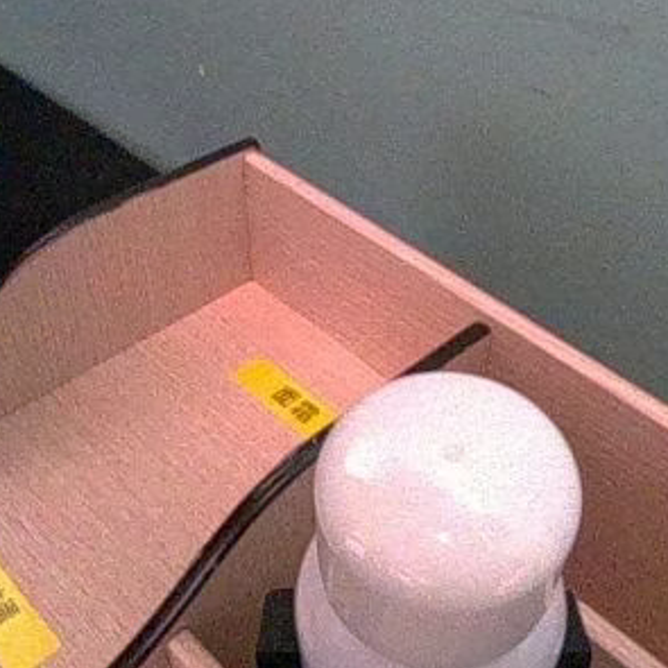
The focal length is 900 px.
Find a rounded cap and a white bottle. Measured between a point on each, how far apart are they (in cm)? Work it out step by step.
Rounded cap: pixel (444, 490), depth ≈ 10.7 cm
White bottle: pixel (431, 589), depth ≈ 10.6 cm
Gap across the image ≈ 1.2 cm
Depth gap = 10.7 - 10.6 = 0.1 cm
Total distance = sqrt(gap across the image^2 + depth gap^2) = sqrt(1.2^2 + 0.1^2) = 1.2 cm
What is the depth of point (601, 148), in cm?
31.1
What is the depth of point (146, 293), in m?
0.29
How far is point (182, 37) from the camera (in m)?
0.46
